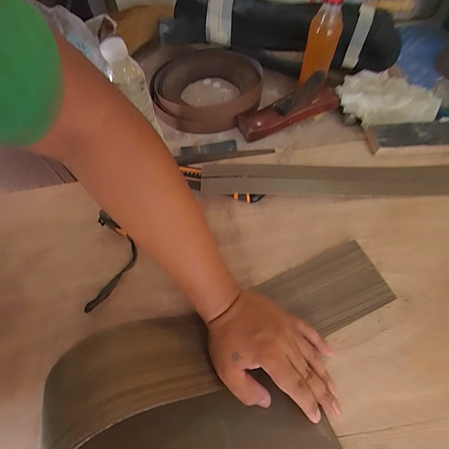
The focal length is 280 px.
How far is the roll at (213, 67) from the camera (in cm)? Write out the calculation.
Opposite edges: (149, 89), (262, 89)
True size ~ 22.5 cm
Size in pixels = 262 - 149 = 113 px
Depth = focal length * true size / size in pixels = 280 * 22.5 / 113 = 55.8 cm
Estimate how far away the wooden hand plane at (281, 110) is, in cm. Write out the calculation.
Opposite edges: (244, 137), (332, 87)
True size ~ 18.4 cm
Size in pixels = sqrt((332 - 244)**2 + (137 - 87)**2) = 101 px
Depth = focal length * true size / size in pixels = 280 * 18.4 / 101 = 51.0 cm
